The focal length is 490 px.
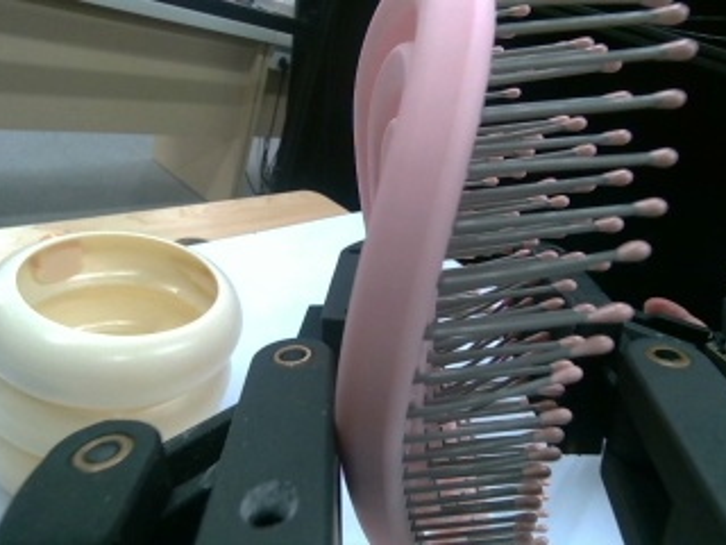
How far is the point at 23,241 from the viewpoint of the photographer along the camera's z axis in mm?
418

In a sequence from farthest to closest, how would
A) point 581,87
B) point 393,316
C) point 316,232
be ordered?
point 581,87, point 316,232, point 393,316

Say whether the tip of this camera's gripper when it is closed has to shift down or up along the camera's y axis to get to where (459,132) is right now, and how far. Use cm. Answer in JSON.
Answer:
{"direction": "up", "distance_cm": 1.8}

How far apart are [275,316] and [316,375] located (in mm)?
335

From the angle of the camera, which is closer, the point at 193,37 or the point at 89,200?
the point at 193,37

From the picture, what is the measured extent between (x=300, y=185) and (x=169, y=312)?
1.333m

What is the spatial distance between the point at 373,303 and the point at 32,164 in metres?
2.230

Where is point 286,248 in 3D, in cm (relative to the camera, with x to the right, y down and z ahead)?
(-7.4, -2.4, 49.8)

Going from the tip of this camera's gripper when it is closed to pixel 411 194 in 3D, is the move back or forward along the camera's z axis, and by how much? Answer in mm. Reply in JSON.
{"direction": "back", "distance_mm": 53}

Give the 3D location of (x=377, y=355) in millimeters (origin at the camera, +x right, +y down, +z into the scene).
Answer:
(2, 10, 62)

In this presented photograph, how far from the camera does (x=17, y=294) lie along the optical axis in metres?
0.197

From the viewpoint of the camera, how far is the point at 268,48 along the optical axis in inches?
67.21

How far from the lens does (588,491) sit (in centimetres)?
32.9

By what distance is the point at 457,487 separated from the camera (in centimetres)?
8.3

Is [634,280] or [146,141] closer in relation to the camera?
[634,280]

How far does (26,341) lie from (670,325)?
33.2 cm

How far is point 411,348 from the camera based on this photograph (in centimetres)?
6.1

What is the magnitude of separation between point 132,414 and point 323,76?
135.0 cm

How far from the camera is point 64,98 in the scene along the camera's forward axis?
4.576 ft

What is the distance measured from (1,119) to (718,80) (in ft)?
5.492

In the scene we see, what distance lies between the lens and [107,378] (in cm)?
19.1

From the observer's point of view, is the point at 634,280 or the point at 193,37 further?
the point at 193,37

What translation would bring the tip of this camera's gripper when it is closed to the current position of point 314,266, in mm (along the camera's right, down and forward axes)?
(-64, -7, 373)

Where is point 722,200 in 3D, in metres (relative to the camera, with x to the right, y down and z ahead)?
(0.744, -0.148, 0.960)

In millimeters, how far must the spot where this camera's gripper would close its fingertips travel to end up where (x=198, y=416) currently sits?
168

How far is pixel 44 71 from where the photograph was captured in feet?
4.361

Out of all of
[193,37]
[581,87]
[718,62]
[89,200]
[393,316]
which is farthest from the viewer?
[89,200]
